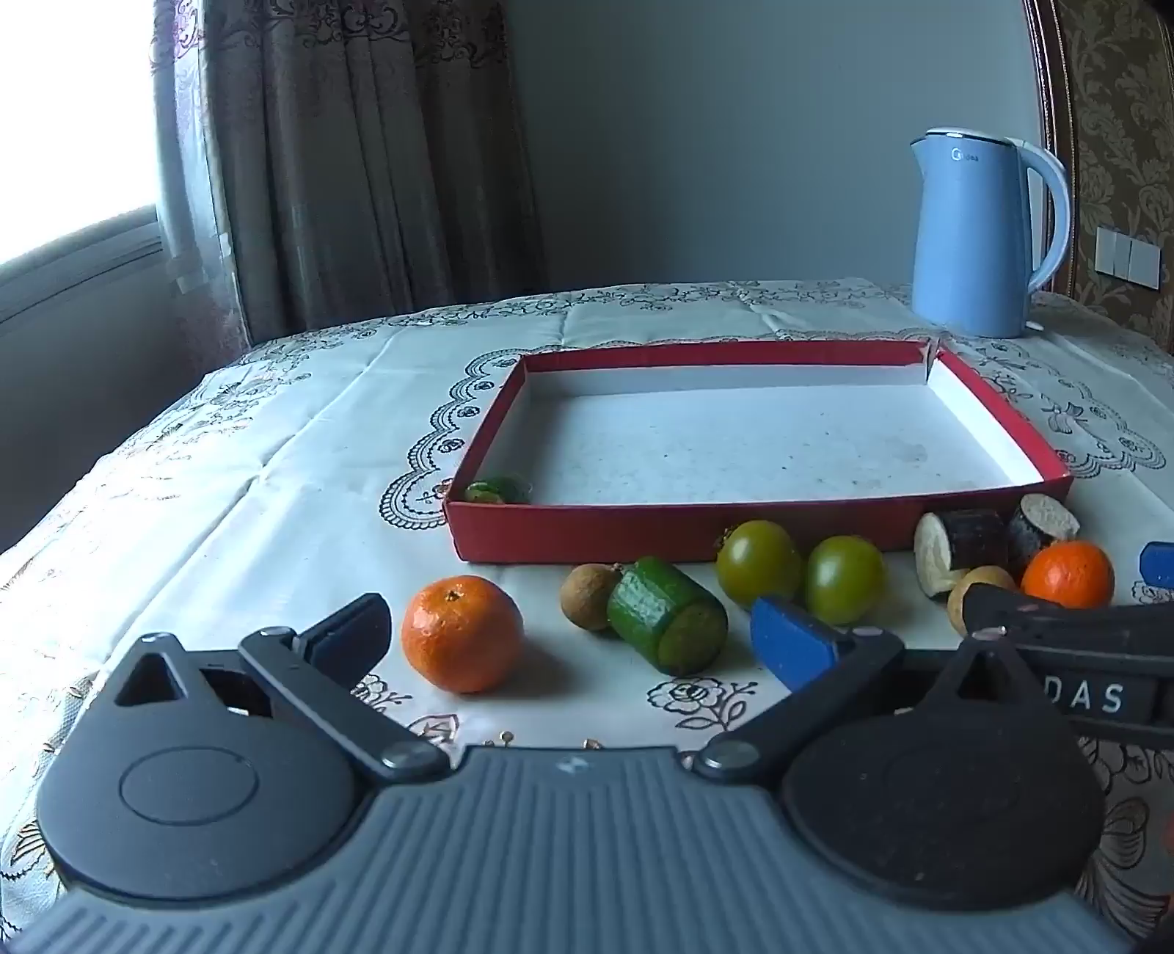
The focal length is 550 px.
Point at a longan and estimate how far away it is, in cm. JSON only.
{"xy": [587, 596], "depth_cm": 19.7}
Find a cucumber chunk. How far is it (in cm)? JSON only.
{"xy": [666, 615], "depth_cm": 17.4}
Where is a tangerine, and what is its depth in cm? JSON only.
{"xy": [461, 632], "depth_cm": 17.2}
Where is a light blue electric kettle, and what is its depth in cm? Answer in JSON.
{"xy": [980, 235], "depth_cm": 42.3}
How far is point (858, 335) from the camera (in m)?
0.48
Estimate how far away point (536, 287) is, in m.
1.41
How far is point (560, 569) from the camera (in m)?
0.24
